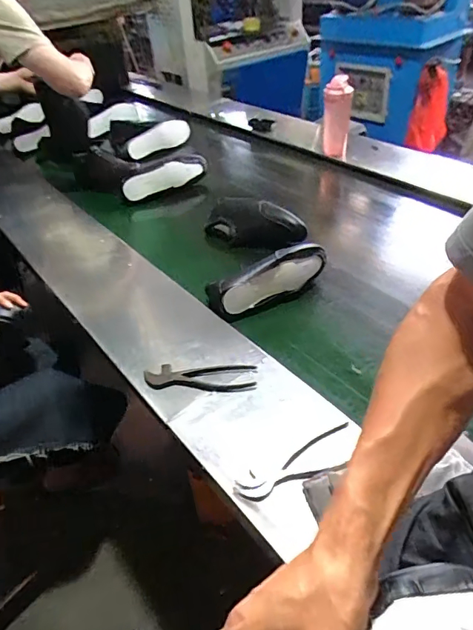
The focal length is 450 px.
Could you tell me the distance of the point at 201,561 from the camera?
1307 mm

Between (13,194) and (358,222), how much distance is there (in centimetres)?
113.0

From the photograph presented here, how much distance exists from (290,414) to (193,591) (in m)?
0.842

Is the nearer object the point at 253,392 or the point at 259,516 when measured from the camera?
the point at 259,516

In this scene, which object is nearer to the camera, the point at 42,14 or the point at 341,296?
the point at 341,296

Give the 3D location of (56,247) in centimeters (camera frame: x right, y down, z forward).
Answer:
(-54.5, -20.6, 135.4)

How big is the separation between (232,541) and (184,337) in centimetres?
79.7

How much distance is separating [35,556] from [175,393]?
2.839ft

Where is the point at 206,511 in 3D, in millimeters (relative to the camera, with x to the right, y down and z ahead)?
(-92, 602, 1370)

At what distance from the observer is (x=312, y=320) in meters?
0.955

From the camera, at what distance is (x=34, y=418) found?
1006 mm

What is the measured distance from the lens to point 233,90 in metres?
2.520

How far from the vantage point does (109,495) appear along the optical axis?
1.375 meters

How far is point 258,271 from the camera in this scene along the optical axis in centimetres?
92.3

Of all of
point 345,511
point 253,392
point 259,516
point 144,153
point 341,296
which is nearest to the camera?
point 345,511

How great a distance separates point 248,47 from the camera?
248.1 centimetres

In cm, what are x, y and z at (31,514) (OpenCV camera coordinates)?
(-58.5, 56.8, 127.3)

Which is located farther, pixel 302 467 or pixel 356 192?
pixel 356 192

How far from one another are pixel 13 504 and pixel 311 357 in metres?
0.984

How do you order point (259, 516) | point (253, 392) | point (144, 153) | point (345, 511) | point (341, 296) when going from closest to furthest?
point (345, 511), point (259, 516), point (253, 392), point (341, 296), point (144, 153)

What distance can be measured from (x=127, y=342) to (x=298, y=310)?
36.8 centimetres

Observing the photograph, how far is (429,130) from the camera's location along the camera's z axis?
8.112ft

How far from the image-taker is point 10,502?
1255 millimetres
